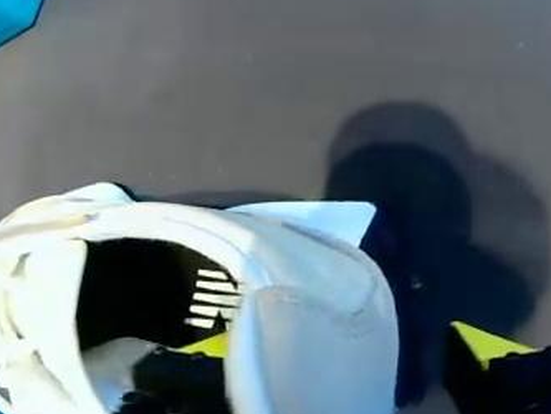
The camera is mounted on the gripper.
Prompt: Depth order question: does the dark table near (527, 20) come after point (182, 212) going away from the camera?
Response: Yes.

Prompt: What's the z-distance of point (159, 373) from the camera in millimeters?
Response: 78 mm.

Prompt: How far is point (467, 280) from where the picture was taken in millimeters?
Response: 143 mm.

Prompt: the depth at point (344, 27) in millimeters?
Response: 164 mm.

